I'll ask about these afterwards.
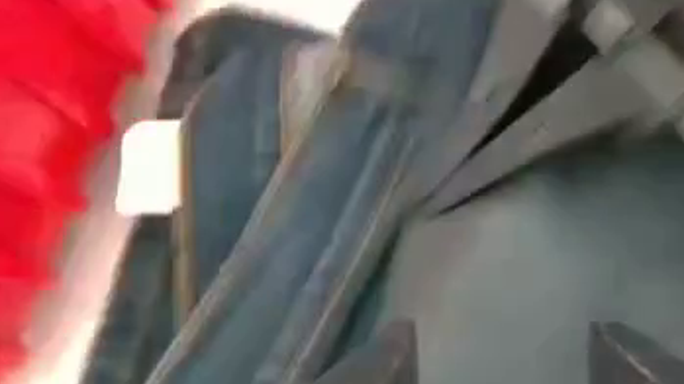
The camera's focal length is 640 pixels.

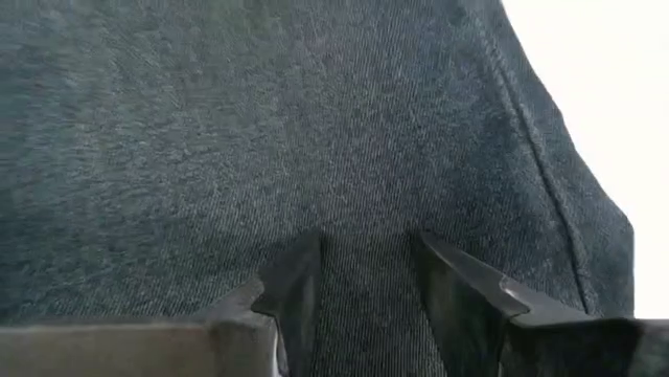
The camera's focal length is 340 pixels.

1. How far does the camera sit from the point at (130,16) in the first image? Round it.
Somewhere near 29 cm.
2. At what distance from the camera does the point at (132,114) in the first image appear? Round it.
About 30 cm.
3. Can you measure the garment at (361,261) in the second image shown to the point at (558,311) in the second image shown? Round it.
roughly 6 cm
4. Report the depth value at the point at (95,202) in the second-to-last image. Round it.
It's 29 cm away.
